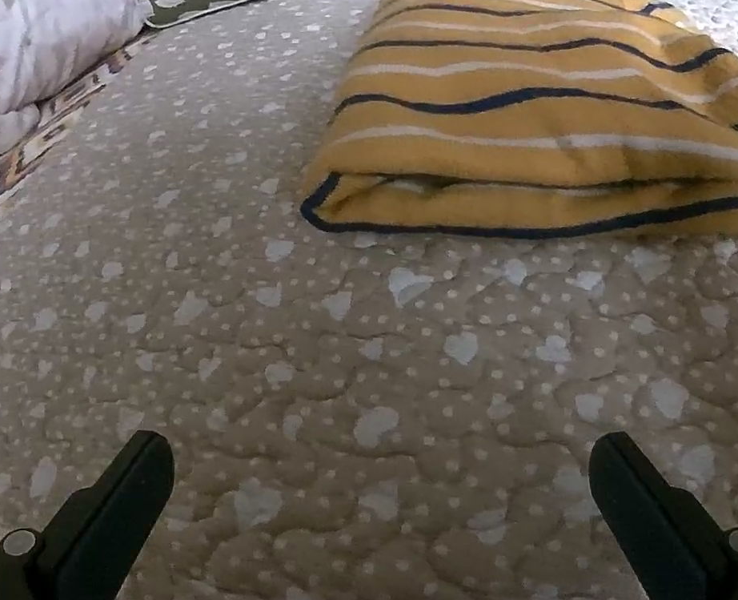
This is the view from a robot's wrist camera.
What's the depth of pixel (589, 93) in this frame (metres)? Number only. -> 0.167
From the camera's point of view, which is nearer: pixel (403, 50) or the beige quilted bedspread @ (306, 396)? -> beige quilted bedspread @ (306, 396)
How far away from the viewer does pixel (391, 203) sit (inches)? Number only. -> 7.6
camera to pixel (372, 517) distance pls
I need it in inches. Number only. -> 5.2
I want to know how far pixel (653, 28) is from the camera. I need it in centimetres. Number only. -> 19.1
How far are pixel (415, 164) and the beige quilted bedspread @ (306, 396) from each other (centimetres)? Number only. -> 9.3
